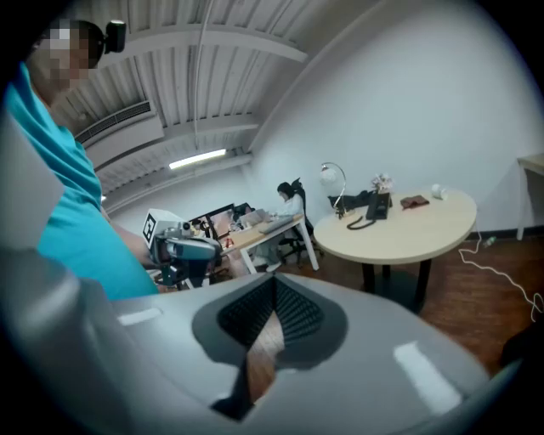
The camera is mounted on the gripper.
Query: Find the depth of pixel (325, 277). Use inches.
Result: It's 50.4 inches away.
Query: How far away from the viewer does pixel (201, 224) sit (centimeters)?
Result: 223.3 centimeters from the camera.
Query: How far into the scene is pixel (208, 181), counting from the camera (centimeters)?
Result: Pixel (208, 181) sits about 355.5 centimeters away.
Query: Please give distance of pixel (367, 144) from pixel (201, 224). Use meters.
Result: Close to 2.852 meters.
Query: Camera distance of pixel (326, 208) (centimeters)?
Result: 206.2 centimeters or so.
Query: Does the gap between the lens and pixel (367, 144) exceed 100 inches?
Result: no
